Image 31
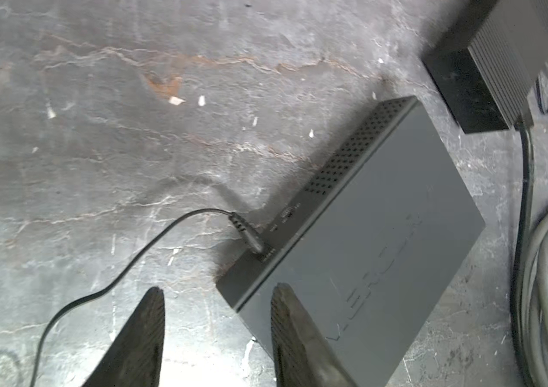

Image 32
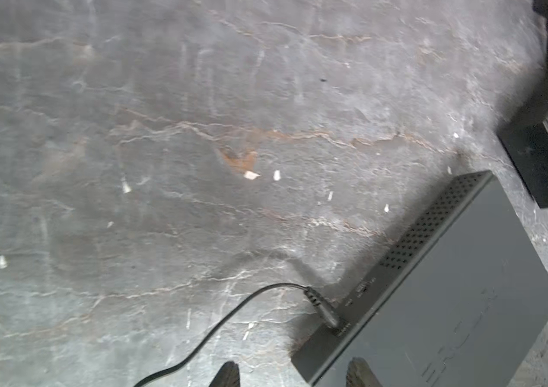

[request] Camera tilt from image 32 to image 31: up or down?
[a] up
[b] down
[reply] b
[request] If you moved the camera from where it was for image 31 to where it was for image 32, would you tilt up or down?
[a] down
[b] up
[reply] b
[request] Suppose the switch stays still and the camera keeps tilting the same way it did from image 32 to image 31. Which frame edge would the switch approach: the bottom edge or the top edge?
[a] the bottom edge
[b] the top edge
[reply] b
